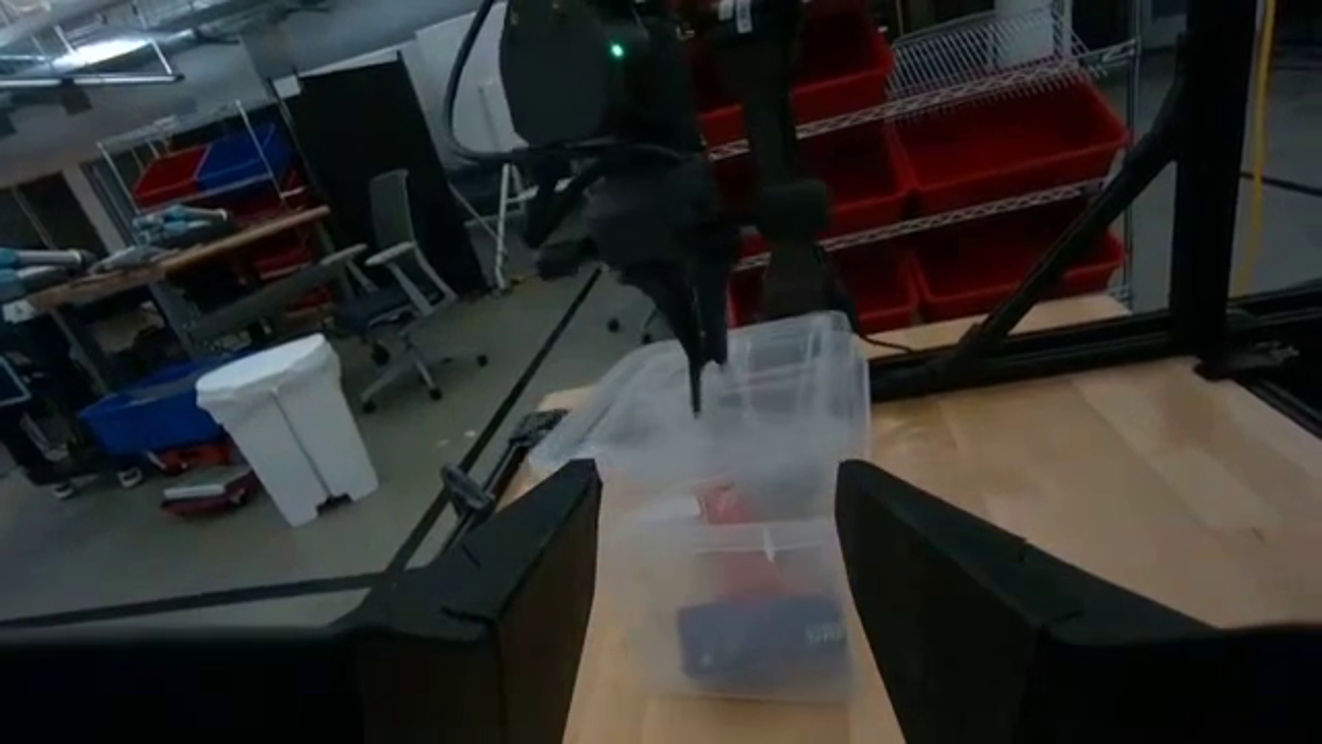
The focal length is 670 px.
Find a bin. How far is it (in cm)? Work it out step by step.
Position in the image: (273, 395)
Edges: (256, 354), (321, 501)
Span in the image = sqrt((321 - 256)**2 + (501 - 354)**2) = 161 px
Physical span ~ 58.6 cm
Distance = focal length * physical span / span in the image = 670 * 58.6 / 161 = 243.9 cm
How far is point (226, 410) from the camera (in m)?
2.257
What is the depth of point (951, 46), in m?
1.997
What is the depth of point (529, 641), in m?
0.068
